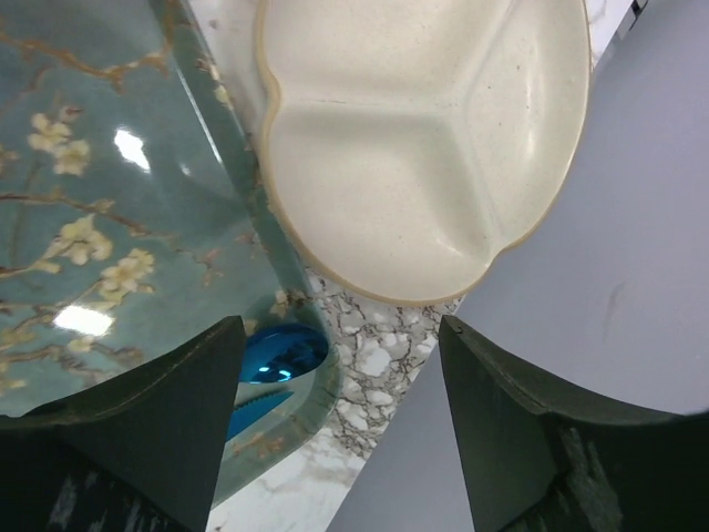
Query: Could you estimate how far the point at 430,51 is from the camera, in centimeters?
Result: It's roughly 22cm from the lens.
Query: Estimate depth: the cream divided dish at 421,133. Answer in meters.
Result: 0.22m.
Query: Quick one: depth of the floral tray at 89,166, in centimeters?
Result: Close to 18cm.
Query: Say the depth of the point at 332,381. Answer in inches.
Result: Approximately 10in.
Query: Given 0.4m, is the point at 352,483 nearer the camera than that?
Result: Yes.
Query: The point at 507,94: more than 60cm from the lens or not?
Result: No.
